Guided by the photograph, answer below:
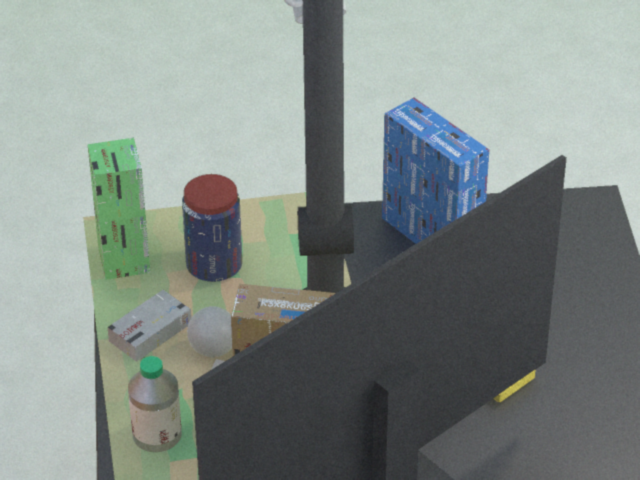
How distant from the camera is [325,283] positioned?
279.5cm

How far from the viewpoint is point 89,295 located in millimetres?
4286

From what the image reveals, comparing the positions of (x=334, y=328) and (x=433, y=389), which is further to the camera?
(x=433, y=389)

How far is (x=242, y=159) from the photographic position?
15.165ft

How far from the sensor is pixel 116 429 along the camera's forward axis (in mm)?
2721

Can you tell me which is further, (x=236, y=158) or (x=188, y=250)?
(x=236, y=158)

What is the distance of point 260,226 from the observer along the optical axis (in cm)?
302.8

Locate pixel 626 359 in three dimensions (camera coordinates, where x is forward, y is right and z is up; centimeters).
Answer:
(281.9, 43.2, -16.8)

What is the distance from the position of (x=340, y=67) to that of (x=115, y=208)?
0.449m

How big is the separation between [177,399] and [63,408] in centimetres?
143.0

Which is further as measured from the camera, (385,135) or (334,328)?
(385,135)

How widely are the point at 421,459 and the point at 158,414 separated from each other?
355 mm

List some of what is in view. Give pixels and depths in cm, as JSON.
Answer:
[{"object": "jar", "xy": [212, 227], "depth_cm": 285.8}]

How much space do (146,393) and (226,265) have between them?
0.344 metres

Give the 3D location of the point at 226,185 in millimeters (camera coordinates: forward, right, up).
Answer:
(2874, -134, 78)

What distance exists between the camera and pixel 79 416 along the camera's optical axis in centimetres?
402.4

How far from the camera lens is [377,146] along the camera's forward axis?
4.656 metres

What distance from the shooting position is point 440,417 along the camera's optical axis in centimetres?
256.0
